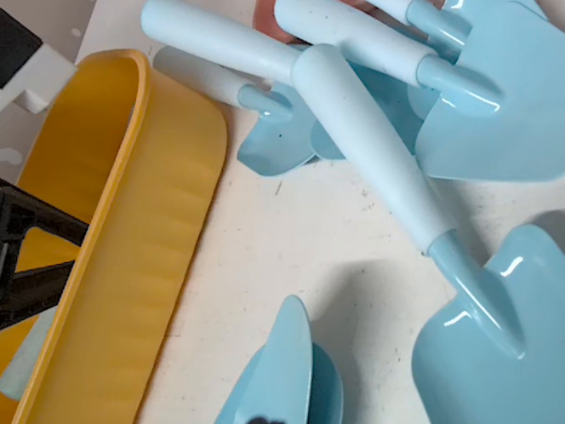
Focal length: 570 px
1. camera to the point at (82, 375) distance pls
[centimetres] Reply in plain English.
The z-distance from the camera to the point at (82, 375) is 33.0 cm.
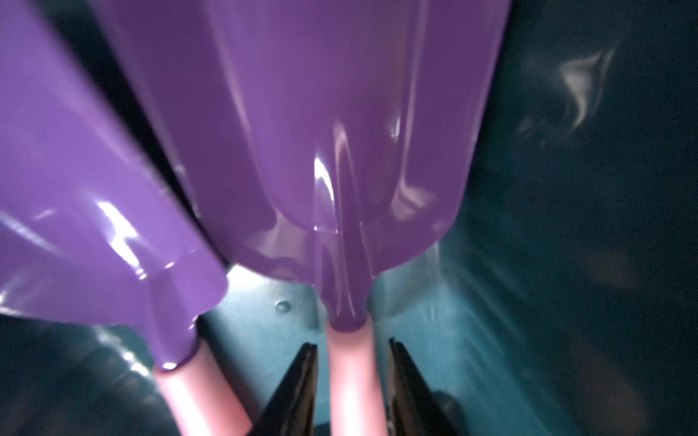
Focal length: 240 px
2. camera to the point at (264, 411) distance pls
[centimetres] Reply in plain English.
The z-distance from the camera to the point at (264, 411) is 6.4 cm.
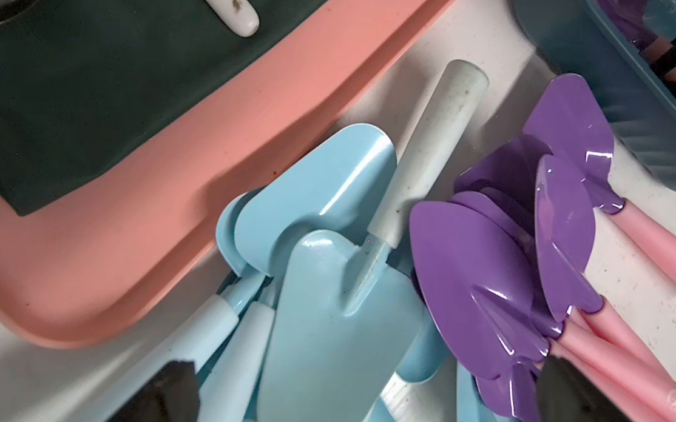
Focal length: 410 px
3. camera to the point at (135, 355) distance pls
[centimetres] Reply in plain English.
The z-distance from the camera to the point at (135, 355) is 21.0 cm.
